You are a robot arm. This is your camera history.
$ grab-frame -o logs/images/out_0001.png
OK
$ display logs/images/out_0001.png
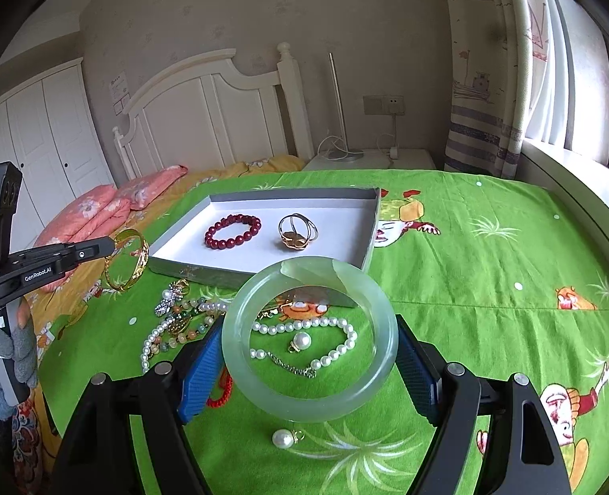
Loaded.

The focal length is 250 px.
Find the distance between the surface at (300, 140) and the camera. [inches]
around 42.0 inches
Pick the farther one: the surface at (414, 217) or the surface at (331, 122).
the surface at (331, 122)
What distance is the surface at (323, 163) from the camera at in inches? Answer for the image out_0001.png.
around 37.7 inches
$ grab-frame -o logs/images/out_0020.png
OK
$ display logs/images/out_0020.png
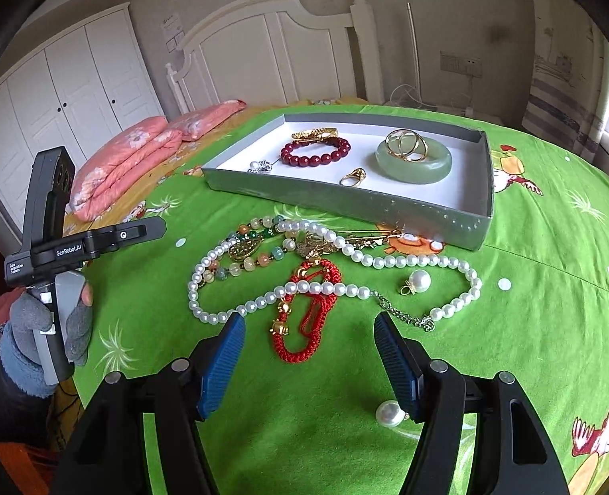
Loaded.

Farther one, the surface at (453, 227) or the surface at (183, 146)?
the surface at (183, 146)
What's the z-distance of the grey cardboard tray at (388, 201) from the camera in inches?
around 6.2 inches
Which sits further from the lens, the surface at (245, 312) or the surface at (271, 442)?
the surface at (245, 312)
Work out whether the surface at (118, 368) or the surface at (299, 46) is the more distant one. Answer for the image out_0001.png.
the surface at (299, 46)
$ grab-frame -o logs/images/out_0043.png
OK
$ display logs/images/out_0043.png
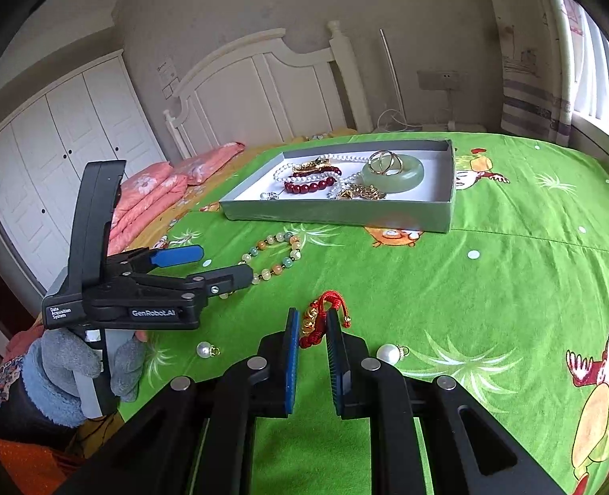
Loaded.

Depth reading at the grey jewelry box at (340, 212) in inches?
around 9.2 inches
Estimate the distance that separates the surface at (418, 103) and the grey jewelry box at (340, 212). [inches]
around 39.1 inches
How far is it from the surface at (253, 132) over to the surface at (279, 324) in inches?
around 56.6 inches
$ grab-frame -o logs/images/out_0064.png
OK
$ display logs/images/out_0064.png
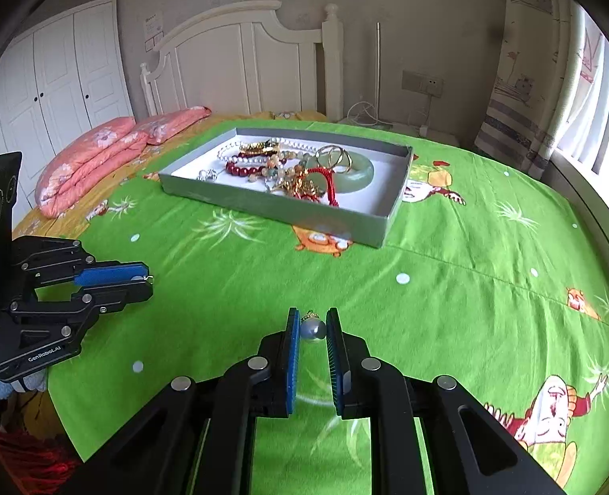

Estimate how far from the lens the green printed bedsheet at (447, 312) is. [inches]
around 5.8 inches
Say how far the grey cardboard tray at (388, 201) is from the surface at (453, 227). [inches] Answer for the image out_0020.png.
around 1.9 inches
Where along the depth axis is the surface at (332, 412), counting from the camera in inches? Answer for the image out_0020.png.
around 4.0 inches
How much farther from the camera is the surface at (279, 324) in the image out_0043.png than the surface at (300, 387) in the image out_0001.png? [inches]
1.0 inches
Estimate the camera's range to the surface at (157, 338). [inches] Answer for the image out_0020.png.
around 6.0 inches
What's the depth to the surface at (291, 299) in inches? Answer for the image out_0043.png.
around 7.7 inches
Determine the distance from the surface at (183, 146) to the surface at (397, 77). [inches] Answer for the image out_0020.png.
around 43.4 inches
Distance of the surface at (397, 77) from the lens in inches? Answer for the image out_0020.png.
around 31.9 inches
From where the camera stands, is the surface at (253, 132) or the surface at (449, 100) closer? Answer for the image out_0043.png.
the surface at (449, 100)
